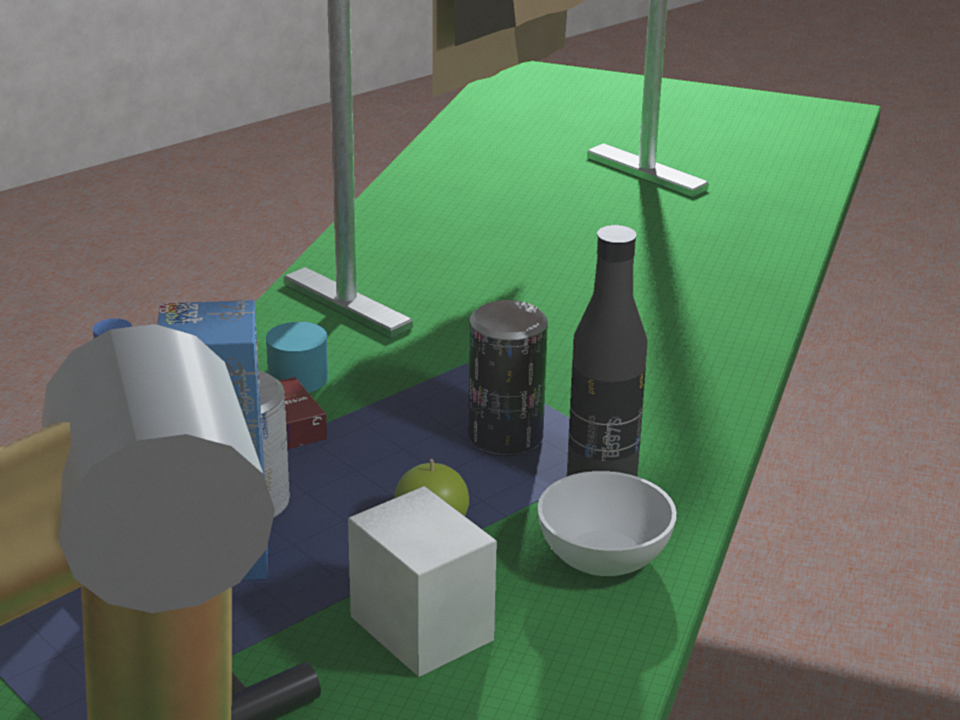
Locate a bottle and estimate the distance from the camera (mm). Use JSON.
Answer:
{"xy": [608, 365], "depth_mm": 1340}

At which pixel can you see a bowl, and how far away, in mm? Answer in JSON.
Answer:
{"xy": [606, 521], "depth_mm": 1363}

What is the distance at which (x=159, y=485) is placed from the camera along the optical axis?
72.9cm

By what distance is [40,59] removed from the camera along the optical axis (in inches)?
151.31

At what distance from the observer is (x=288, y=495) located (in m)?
1.386

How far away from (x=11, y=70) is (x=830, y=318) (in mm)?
1893

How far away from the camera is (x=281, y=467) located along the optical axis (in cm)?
135.8

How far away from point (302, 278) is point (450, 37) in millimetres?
285

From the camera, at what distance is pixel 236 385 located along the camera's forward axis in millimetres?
1217

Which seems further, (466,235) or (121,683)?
(466,235)

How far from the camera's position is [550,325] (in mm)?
1670

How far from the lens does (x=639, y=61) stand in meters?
4.736

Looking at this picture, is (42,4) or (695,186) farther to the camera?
(42,4)

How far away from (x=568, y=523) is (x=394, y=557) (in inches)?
8.46

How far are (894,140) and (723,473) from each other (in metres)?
3.007

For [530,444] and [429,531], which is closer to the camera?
[429,531]

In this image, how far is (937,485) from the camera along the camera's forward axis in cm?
290.8

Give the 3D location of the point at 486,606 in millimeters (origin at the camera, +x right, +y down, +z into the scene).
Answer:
(5, 179, 1225)

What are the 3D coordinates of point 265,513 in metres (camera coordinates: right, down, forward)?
(-0.095, 0.068, 0.753)
